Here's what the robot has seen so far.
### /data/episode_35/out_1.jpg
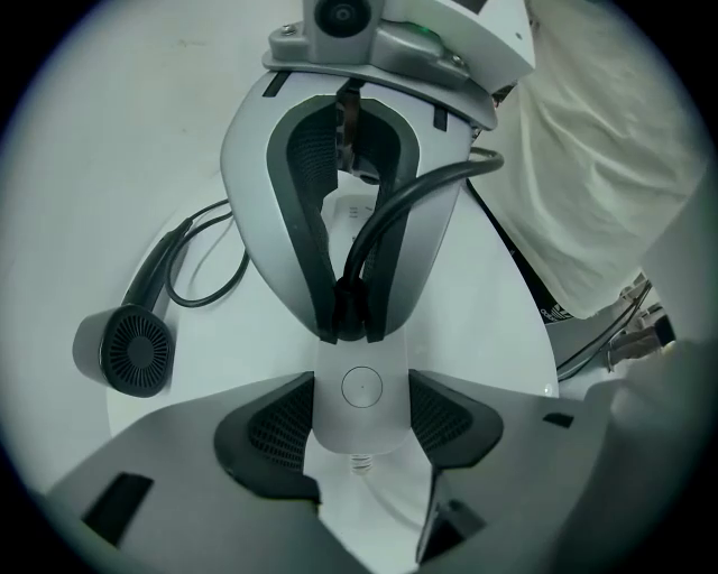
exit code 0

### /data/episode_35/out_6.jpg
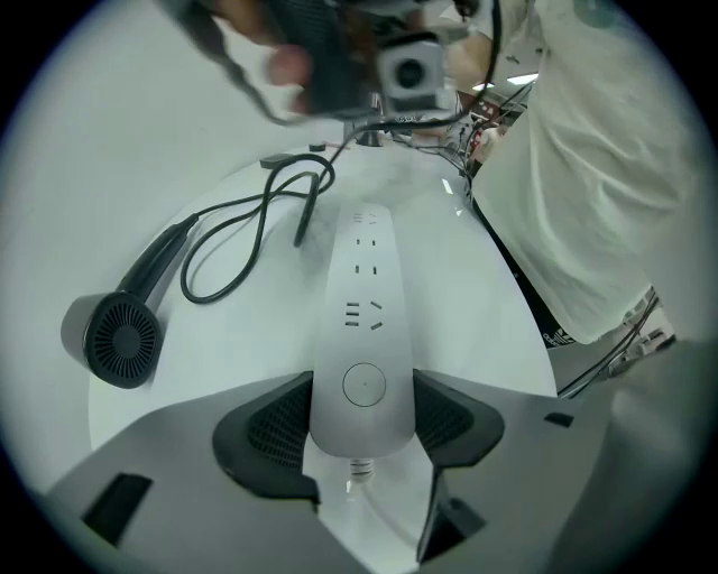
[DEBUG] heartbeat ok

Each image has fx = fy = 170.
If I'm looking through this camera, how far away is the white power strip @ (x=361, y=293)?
11.9 centimetres
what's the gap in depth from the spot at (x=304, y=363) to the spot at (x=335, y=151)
26.2 centimetres
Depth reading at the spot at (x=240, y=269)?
14.5 centimetres
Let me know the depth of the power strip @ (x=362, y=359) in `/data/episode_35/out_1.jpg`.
7.0 centimetres
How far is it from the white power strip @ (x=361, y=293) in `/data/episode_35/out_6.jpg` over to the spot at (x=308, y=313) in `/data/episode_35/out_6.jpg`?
4.5 centimetres
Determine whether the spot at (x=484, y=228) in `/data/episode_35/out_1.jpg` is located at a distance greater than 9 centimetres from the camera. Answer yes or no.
Yes
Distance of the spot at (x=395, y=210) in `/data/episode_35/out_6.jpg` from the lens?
21.8 centimetres
